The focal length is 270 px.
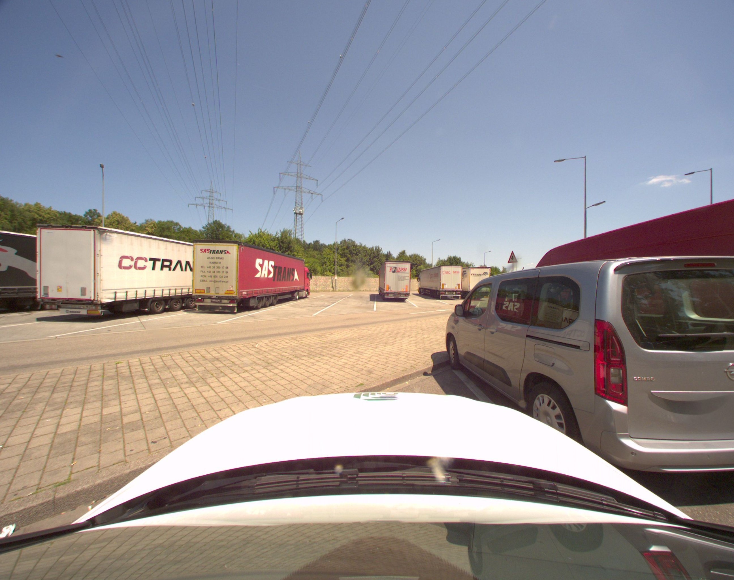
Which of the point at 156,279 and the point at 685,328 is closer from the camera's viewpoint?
the point at 685,328

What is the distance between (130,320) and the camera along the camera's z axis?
12.6m

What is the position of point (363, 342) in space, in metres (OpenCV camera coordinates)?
(-0.22, 1.38, 7.04)

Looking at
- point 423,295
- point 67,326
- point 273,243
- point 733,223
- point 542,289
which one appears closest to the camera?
point 542,289

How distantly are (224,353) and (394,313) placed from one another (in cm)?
1115

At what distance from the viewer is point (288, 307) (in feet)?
64.0

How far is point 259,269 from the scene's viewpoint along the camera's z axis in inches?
701

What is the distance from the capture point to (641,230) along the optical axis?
13.8 ft

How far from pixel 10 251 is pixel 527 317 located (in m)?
22.2

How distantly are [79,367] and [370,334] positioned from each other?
605 centimetres

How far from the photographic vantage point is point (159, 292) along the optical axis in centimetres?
1463

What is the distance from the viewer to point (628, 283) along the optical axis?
6.91 ft

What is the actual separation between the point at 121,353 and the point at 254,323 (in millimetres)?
5612

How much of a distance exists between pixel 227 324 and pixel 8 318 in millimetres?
10411

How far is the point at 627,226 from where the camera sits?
4.51 m

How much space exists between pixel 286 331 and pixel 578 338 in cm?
876

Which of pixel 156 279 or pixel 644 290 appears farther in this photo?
pixel 156 279

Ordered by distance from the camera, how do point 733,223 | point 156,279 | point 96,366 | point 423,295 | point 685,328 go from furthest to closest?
point 423,295
point 156,279
point 96,366
point 733,223
point 685,328

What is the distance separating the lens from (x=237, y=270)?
49.1 ft

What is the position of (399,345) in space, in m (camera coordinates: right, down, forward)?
(0.70, 1.42, 6.98)

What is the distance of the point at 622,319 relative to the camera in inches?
83.3

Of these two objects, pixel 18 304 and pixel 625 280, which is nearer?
pixel 625 280

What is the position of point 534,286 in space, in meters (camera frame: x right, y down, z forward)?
(1.69, -0.02, 2.86)
